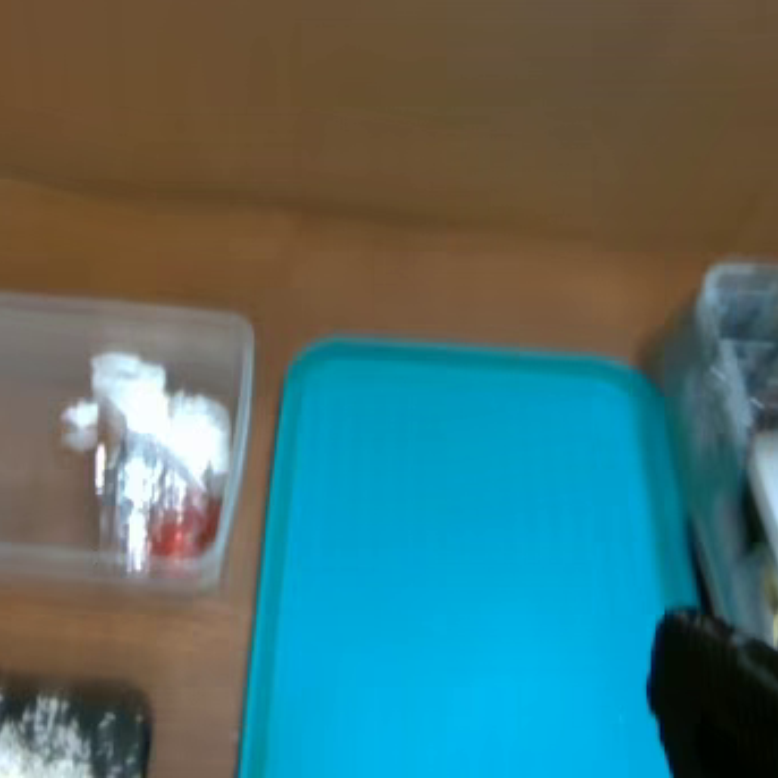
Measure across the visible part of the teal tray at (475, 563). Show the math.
True span ≈ 30.6 cm
Opposite edges: (264, 555), (692, 587)
Span in the image = √((692 − 264)² + (587 − 555)²) = 429 px
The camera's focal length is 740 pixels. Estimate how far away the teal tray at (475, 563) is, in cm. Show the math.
Distance = focal length × true span / span in the image = 740 × 30.6 / 429 = 52.8 cm
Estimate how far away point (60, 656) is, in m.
0.502
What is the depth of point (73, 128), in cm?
67.4
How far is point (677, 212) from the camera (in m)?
0.661
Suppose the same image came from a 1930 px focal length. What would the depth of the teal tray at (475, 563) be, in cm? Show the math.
Distance = focal length × true span / span in the image = 1930 × 30.6 / 429 = 137.7 cm
